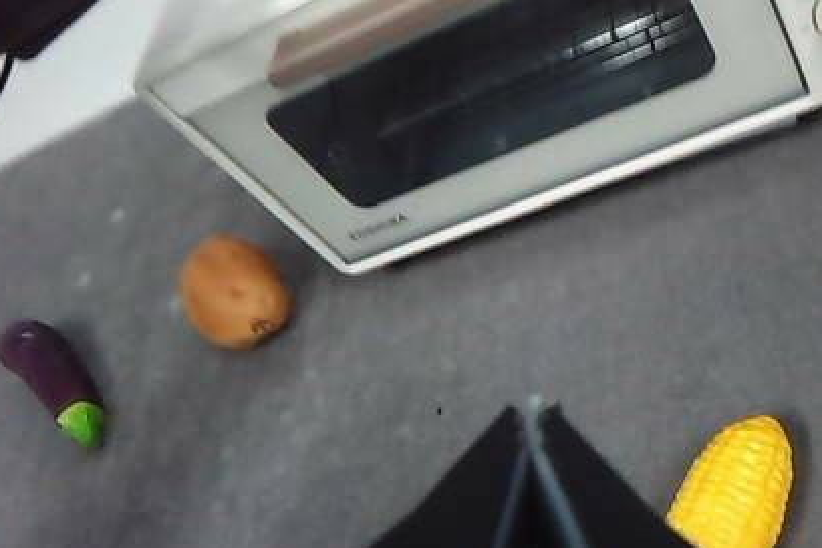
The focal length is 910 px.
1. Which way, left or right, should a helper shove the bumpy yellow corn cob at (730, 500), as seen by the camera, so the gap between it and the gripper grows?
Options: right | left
right
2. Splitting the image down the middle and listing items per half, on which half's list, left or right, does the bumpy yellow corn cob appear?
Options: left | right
right
